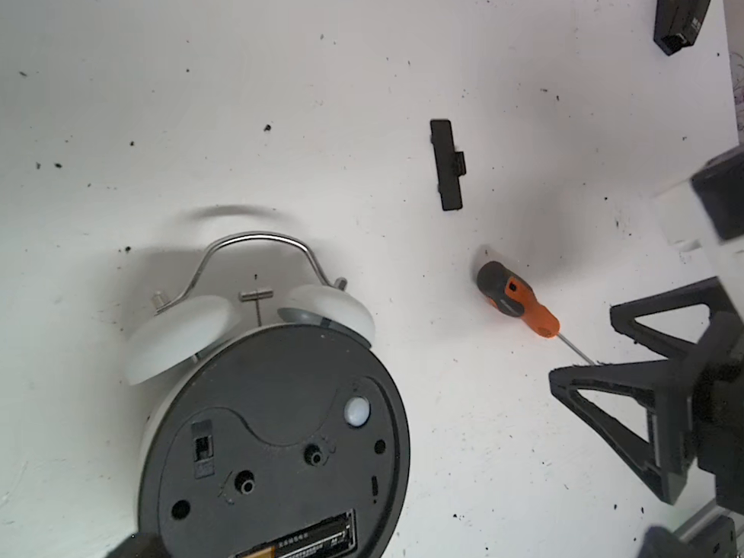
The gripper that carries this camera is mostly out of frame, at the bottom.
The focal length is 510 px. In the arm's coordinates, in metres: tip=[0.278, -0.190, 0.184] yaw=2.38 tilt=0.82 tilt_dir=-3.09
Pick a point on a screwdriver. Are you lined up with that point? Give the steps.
Screwdriver: at (505, 287)
Going straight down, the gripper lands at: (210, 434)
Error right in the picture ≈ 0.192 m
Error up in the picture ≈ 0.058 m
Picture right, in the arm's axes = (cos(yaw), sin(yaw)) = (cos(2.38), sin(2.38)) = (-0.724, 0.690)
Picture up, in the arm's axes = (-sin(yaw), cos(yaw)) = (-0.690, -0.724)
Move = error right × picture right + error up × picture up = 0.192 × (-0.724, 0.690) + 0.058 × (-0.690, -0.724) = (-0.179, 0.090) m
Target = tip + move = (0.278, -0.190) + (-0.179, 0.090) = (0.099, -0.100) m
Distance to move = √((-0.179)² + 0.090²) = 0.200 m
Lined up (within 0.02 m)? 0.200 ≥ 0.02, so no
